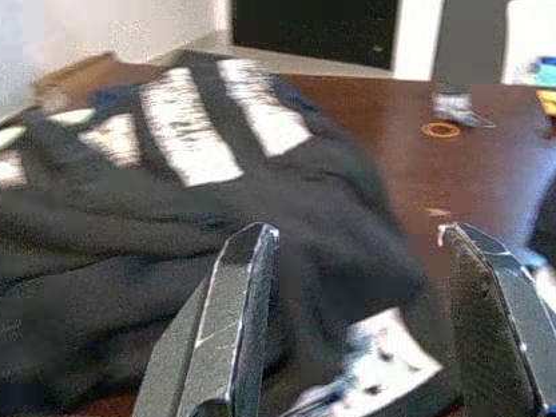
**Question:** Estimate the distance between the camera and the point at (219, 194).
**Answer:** 34.5 centimeters.

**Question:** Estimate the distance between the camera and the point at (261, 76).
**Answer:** 49.6 centimeters.

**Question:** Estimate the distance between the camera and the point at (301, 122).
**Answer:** 42.1 centimeters.

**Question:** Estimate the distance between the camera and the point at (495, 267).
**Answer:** 8.7 centimeters.

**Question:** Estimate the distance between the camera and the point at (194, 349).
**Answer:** 7.8 centimeters.

